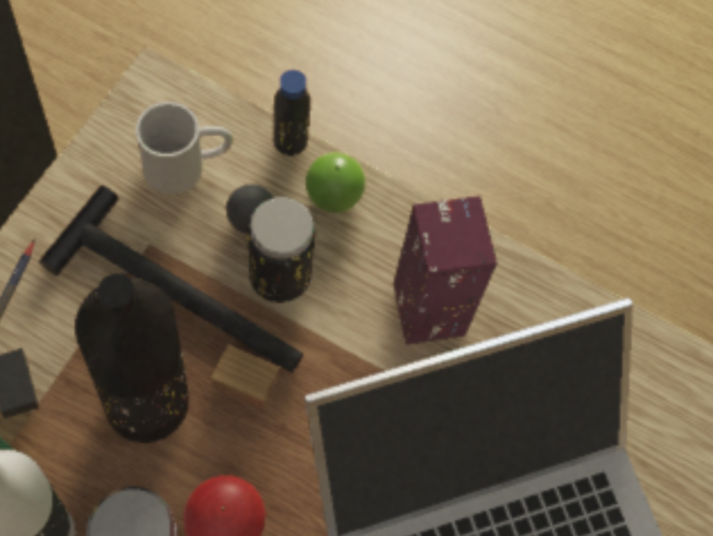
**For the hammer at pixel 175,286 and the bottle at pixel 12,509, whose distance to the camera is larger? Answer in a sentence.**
The hammer is farther.

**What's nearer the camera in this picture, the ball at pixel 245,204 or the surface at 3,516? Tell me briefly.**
Closer: the surface at 3,516

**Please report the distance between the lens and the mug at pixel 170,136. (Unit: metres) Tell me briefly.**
Maybe 1.40 metres.

